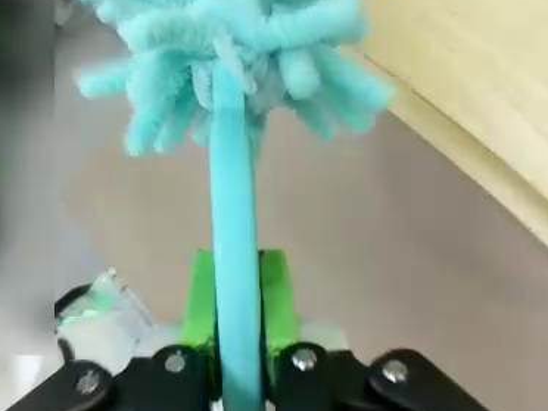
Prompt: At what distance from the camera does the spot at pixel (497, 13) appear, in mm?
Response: Approximately 252mm

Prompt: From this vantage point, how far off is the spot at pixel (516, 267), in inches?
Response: Approximately 21.4in

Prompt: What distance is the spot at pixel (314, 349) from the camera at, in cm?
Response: Approximately 10.6cm

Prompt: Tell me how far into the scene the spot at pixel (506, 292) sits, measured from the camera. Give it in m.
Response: Approximately 0.546m

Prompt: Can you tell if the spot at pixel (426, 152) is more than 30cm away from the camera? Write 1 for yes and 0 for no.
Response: 1

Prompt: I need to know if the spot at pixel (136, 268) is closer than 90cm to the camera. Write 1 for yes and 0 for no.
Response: 1

